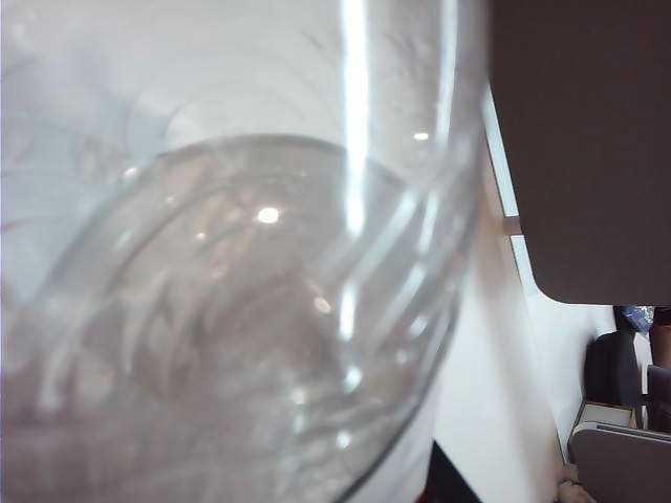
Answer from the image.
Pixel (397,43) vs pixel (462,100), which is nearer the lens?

pixel (397,43)

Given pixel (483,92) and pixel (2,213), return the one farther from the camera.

pixel (483,92)

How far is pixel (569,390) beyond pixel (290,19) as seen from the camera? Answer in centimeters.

42.7

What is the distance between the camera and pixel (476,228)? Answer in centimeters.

51.0

